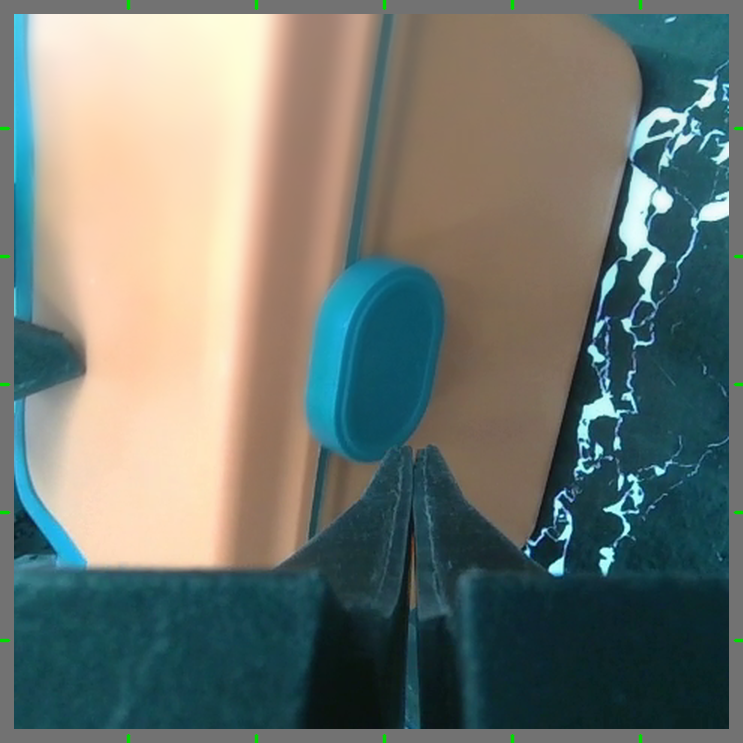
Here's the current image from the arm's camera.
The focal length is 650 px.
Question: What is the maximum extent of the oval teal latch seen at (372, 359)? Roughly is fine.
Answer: about 47 mm

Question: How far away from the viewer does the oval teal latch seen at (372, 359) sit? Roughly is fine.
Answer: about 147 mm

